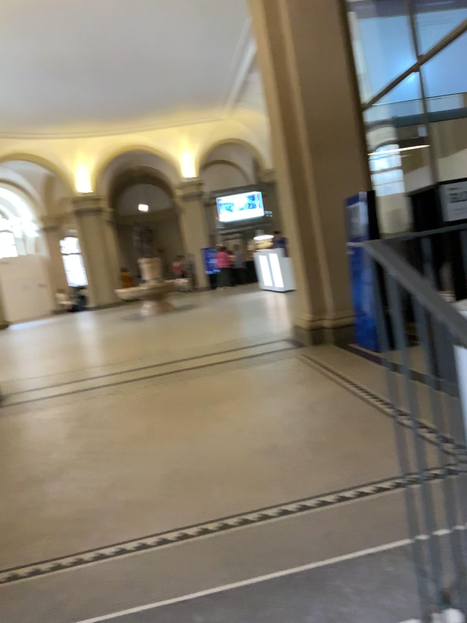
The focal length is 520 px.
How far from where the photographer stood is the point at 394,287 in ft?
3.86

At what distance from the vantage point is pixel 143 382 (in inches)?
196

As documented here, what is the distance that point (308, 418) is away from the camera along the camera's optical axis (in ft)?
10.2

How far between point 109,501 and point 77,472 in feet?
1.76

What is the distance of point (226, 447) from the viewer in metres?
2.87

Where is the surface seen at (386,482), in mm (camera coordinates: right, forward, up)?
(612, 2092, -692)

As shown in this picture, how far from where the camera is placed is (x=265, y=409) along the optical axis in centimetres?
347

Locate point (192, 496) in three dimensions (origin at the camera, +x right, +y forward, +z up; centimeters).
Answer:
(-19, 232, -83)

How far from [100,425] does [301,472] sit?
186 cm

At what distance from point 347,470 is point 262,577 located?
2.61ft

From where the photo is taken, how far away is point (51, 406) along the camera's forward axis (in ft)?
15.0

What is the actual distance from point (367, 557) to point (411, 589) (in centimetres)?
19

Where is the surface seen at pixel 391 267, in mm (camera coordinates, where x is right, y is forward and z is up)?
(347, 1150, 93)

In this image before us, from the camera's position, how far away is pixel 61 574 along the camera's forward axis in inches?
74.4

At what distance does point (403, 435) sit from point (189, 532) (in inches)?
43.2

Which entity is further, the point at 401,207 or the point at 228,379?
the point at 228,379

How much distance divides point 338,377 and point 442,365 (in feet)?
9.74

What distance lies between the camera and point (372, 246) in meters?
1.26

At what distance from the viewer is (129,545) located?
200 cm
